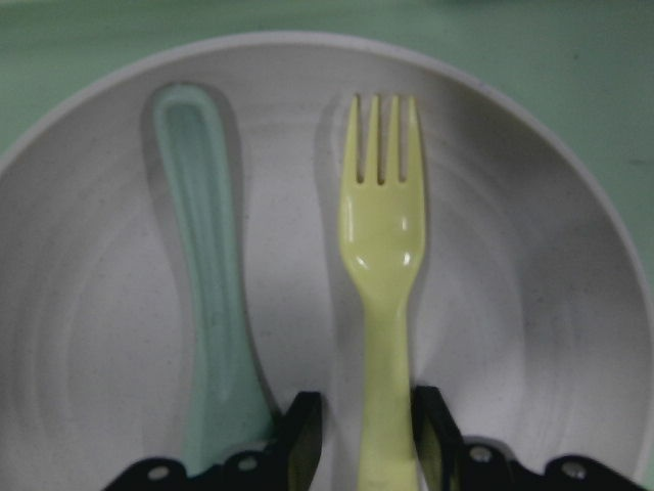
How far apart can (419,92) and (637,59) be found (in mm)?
75

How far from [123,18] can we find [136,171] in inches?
1.76

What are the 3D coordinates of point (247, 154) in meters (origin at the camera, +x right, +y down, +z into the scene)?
(-0.025, -0.026, 0.139)

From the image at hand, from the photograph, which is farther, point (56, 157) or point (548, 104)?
point (548, 104)

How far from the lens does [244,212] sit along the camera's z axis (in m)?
0.142

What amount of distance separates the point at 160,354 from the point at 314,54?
10.0 cm

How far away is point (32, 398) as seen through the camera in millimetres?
144

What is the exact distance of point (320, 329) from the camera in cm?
15.0

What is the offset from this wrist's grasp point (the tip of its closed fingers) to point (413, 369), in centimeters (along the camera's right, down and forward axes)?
(1.5, -1.8, -0.5)

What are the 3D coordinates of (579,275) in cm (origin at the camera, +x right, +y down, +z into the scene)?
(7.5, 1.0, 14.3)

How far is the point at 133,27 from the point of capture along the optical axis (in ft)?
0.443

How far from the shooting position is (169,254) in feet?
0.470

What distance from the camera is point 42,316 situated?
0.140 m

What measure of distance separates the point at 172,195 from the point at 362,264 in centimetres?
5.8

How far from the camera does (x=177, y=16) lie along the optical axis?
0.135 metres

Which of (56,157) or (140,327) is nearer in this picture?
(56,157)

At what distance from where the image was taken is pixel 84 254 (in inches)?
5.45

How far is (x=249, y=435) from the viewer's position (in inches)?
5.82

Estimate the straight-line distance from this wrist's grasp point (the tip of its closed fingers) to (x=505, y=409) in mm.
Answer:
48

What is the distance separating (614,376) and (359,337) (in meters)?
0.081

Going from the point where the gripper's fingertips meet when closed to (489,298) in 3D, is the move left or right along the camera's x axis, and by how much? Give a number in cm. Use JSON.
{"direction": "right", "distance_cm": 3.9}

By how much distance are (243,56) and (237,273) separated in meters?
0.061

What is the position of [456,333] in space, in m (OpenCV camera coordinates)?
(0.040, 0.030, 0.154)

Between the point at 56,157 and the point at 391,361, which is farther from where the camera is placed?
the point at 391,361
